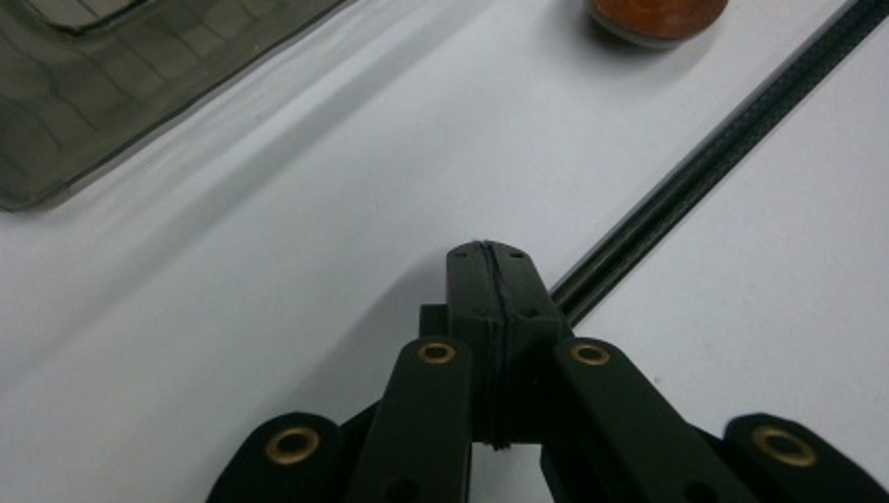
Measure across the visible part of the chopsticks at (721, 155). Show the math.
Actual span ≈ 1.2 cm
Opposite edges: (705, 139), (733, 167)
Apparent span = sqrt((733 - 705)^2 + (167 - 139)^2) = 40 px
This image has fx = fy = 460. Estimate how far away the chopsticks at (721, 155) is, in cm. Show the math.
Distance = focal length * actual span / apparent span = 460 * 1.2 / 40 = 13.8 cm
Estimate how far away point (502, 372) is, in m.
0.076
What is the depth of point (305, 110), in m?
0.133
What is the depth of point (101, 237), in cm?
11.6
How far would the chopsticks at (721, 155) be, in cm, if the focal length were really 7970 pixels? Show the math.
Distance = focal length * actual span / apparent span = 7970 * 1.2 / 40 = 239.1 cm
